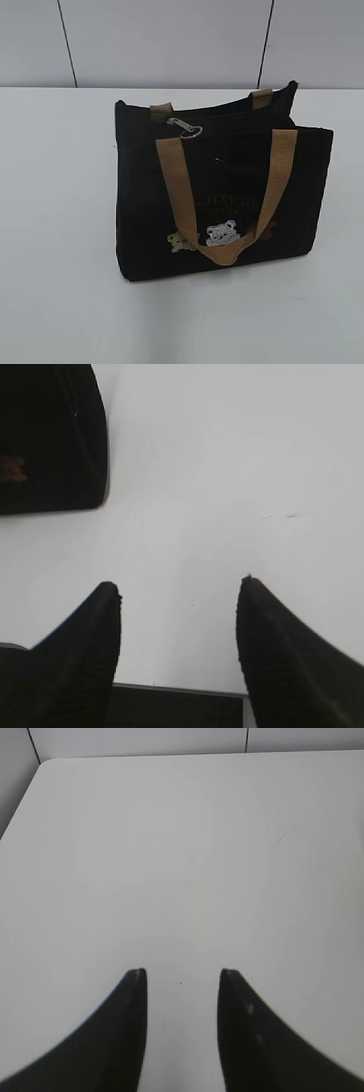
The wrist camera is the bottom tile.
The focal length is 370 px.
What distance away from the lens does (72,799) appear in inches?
19.55

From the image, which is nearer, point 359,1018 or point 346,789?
point 359,1018

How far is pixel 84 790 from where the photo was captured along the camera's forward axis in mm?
510

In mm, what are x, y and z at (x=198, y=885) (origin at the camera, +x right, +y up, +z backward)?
(17, 25, -383)

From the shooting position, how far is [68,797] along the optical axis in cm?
50.1

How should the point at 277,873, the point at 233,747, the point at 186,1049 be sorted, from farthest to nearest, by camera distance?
the point at 233,747 → the point at 277,873 → the point at 186,1049

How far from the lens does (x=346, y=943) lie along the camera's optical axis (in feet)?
1.083

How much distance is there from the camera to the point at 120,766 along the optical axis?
0.548 meters

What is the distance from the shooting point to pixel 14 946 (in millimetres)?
344

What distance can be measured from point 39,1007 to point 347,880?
30.9 centimetres

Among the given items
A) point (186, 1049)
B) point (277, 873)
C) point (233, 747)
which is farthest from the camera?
point (233, 747)

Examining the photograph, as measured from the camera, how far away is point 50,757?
57.5 centimetres

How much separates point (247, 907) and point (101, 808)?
24.4 centimetres

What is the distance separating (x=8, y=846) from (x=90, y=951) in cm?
19.7

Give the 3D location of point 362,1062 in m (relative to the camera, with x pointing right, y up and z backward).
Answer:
(0.124, -0.106, -0.267)

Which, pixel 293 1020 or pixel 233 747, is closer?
pixel 293 1020

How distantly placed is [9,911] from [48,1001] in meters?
0.117

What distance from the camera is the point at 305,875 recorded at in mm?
384

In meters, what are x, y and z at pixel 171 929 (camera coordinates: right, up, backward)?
(-0.010, -0.018, -0.348)

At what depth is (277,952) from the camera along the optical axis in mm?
327

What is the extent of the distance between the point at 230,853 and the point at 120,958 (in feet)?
0.561

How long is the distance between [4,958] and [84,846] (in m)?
0.160

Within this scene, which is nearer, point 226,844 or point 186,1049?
point 186,1049
